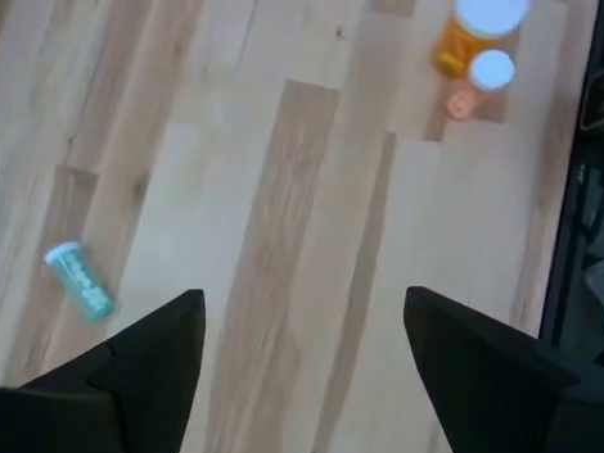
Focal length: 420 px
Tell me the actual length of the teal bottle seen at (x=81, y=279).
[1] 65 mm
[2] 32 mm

[1] 65 mm

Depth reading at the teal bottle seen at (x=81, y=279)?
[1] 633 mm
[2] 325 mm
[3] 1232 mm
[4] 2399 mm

[2] 325 mm

